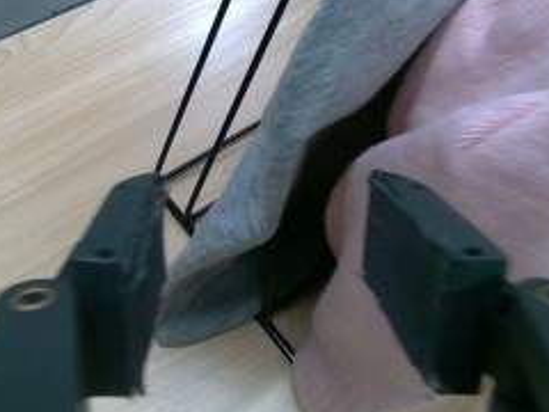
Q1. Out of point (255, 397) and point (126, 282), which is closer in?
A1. Point (126, 282).

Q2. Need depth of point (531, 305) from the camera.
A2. 6.9cm.

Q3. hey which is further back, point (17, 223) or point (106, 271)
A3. Point (17, 223).

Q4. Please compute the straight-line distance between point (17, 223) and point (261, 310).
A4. 13.6cm.

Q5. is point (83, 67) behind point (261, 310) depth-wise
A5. Yes.

